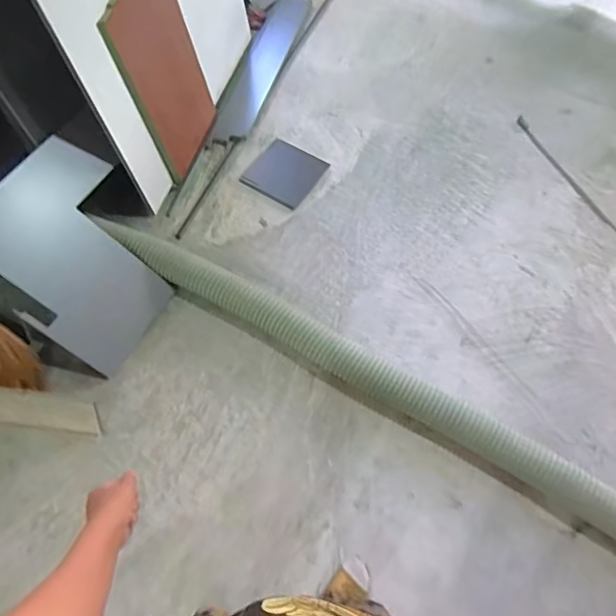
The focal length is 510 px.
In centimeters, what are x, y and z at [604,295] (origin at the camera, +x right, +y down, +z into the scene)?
(90.0, -3.8, 155.4)

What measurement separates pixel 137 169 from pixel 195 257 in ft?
0.975

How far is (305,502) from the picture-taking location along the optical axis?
1.267 metres

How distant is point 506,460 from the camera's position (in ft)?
4.379

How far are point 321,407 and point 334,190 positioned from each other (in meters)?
0.716

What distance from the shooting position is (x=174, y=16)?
139.5 cm

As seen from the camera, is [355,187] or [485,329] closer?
[485,329]

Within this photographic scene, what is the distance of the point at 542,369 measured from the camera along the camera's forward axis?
1458 mm

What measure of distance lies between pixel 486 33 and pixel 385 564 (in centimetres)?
185.2

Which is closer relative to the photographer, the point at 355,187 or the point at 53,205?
the point at 53,205

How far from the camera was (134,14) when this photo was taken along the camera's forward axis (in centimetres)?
128.6

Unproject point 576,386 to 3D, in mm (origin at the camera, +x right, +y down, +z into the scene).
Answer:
(757, 220, 1444)

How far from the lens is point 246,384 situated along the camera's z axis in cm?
140.2

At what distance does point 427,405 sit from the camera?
4.599 feet

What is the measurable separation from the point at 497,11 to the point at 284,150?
1029 mm

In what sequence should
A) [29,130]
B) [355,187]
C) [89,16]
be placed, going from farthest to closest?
[355,187], [29,130], [89,16]

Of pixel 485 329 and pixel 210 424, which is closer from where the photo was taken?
pixel 210 424

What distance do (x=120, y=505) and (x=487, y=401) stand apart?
3.476ft

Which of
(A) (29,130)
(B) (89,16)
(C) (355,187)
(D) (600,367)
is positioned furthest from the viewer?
(C) (355,187)

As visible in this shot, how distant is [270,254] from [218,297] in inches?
8.59

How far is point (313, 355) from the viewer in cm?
144.1

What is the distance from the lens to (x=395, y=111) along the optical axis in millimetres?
1811

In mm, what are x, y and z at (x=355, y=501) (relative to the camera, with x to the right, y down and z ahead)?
(119, 480, 1271)
